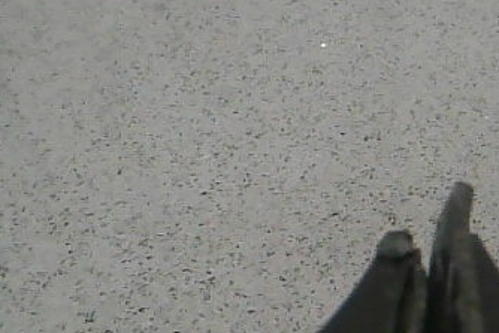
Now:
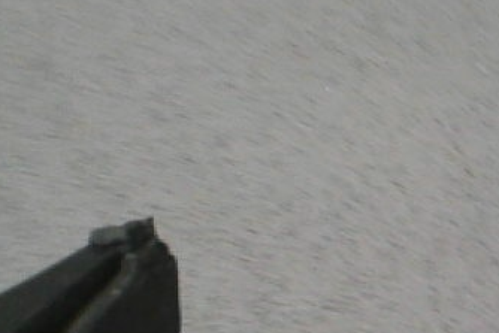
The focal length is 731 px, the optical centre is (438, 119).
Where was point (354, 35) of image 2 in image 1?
[437, 5]
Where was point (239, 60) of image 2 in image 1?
[332, 17]
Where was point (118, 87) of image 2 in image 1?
[223, 29]
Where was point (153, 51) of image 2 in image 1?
[255, 7]
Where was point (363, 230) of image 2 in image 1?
[446, 143]
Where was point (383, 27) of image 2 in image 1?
[463, 1]
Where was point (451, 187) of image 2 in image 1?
out of view
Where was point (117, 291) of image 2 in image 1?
on the gripper
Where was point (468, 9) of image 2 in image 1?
out of view
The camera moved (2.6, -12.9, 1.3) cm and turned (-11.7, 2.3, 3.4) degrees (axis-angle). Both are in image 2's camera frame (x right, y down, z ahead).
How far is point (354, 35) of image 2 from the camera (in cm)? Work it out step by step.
In image 1: (437, 5)
Lens distortion: small
Without the rotation = (437, 5) rotated by (11.7, -2.3, -3.4) degrees = (395, -154)
Shift in y = -154 - 35 = -189 px
Pixels from centre = -154 - 119 = -273 px
Depth = (focal length * move down - pixels from centre * move ahead) / shift = (731 * (-12.9) - (-273) * 1.3) / (-189) = (-9429.9 - (-354.9)) / (-189) = -9075 / (-189) = 48.0 cm
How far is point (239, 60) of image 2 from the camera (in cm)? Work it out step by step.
In image 1: (332, 17)
Lens distortion: small
Without the rotation = (332, 17) rotated by (11.7, -2.3, -3.4) degrees = (285, -135)
Shift in y = -135 - 60 = -195 px
Pixels from centre = -135 - 119 = -254 px
Depth = (focal length * move down - pixels from centre * move ahead) / shift = (731 * (-12.9) - (-254) * 1.3) / (-195) = (-9429.9 - (-330.2)) / (-195) = -9099.7 / (-195) = 46.7 cm
